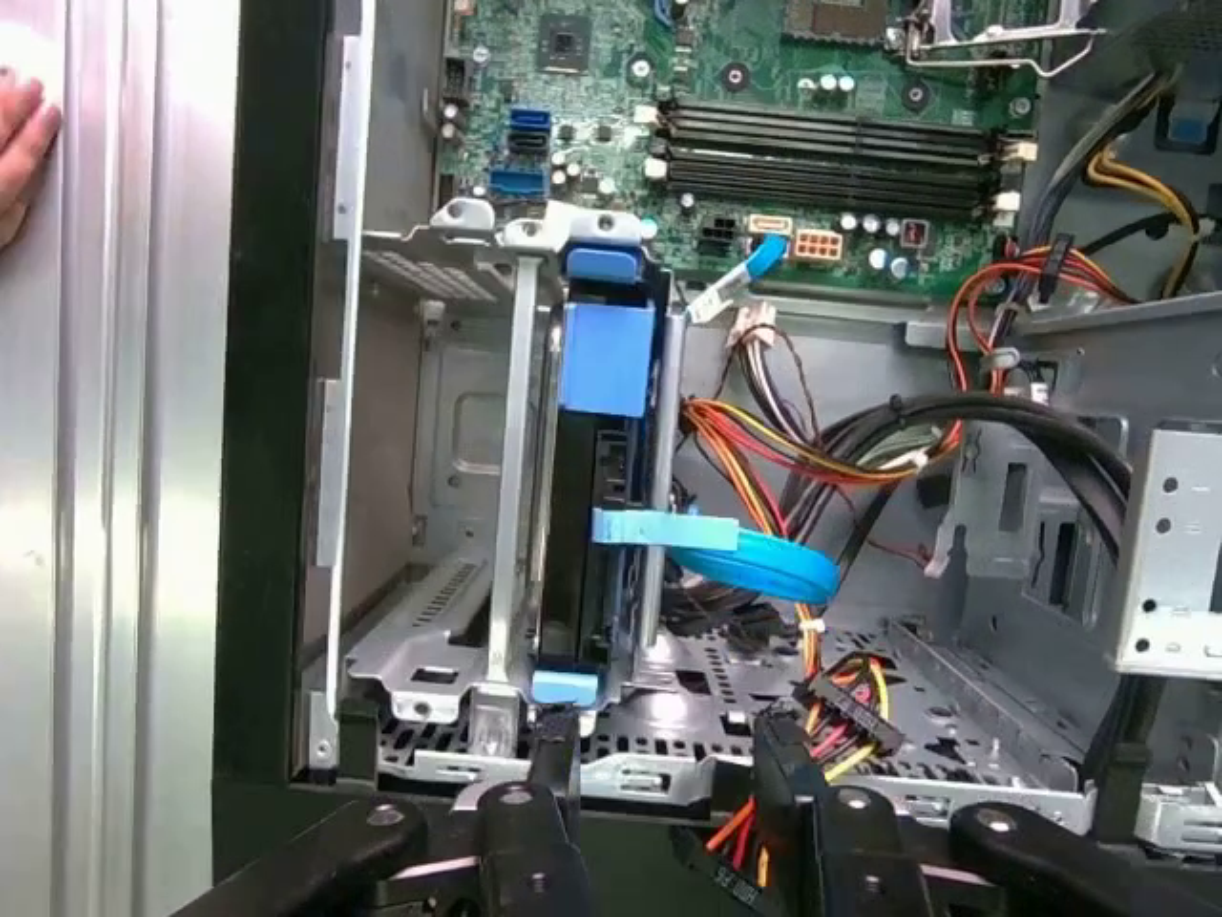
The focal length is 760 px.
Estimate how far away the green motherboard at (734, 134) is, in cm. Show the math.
Real span ≈ 22.6 cm
Edges: (444, 112), (1000, 155)
Span in pixels = sqrt((1000 - 444)^2 + (155 - 112)^2) = 558 px
Distance from the camera = focal length * real span / span in pixels = 760 * 22.6 / 558 = 30.8 cm
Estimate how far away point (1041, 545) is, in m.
0.333
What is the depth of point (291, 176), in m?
0.163
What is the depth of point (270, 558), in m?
0.172
